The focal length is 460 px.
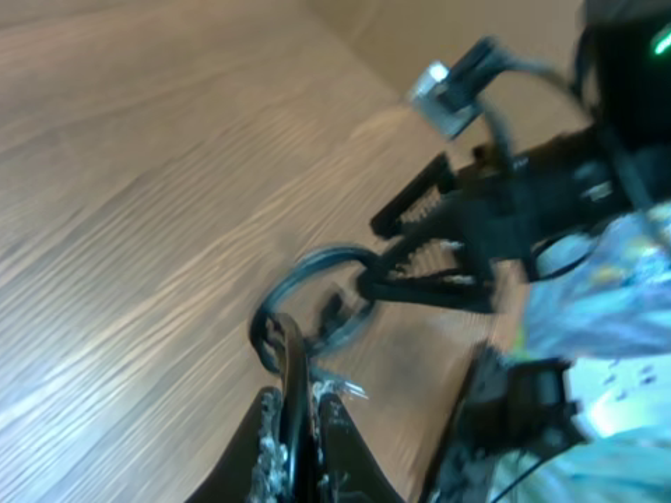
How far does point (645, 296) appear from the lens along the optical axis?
0.98 m

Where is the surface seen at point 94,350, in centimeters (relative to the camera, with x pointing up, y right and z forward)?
(-9.2, -22.4, 40.8)

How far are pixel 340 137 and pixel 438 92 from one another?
52.6cm

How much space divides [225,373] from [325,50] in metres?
0.69

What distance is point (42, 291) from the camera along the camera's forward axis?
1.340 ft

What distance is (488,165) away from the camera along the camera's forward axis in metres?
0.27

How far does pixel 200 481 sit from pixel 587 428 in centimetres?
36.2

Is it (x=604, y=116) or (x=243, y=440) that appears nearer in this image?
(x=243, y=440)

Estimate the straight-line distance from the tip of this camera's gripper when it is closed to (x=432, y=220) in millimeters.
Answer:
176

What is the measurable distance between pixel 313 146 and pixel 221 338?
37.4 cm

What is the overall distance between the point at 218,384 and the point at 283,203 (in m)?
0.27

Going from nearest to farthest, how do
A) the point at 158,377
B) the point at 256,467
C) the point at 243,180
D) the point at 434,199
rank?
the point at 256,467
the point at 434,199
the point at 158,377
the point at 243,180

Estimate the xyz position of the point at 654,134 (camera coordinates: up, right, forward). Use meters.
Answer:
(0.059, 0.162, 0.239)

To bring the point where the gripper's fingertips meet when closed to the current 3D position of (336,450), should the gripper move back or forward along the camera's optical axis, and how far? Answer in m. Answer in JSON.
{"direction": "back", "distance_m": 0.028}

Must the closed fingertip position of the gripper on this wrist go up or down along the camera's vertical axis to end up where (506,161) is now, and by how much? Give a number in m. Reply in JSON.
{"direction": "up", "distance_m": 0.087}

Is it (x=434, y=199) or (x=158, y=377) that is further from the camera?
(x=158, y=377)

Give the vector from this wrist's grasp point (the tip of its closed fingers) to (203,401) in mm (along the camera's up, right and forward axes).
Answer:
(-114, -123, 343)

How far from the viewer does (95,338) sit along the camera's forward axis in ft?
1.35

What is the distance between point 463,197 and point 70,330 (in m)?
0.37

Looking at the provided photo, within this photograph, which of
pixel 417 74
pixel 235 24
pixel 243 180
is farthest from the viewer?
pixel 417 74

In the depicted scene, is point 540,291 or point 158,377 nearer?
point 158,377

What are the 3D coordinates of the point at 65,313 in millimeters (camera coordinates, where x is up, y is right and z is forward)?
(-58, -254, 409)

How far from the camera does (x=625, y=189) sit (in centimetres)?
25.7

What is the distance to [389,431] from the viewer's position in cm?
53.6

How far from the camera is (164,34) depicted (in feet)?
2.24

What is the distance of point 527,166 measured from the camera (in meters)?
0.27

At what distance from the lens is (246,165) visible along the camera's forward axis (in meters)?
0.63
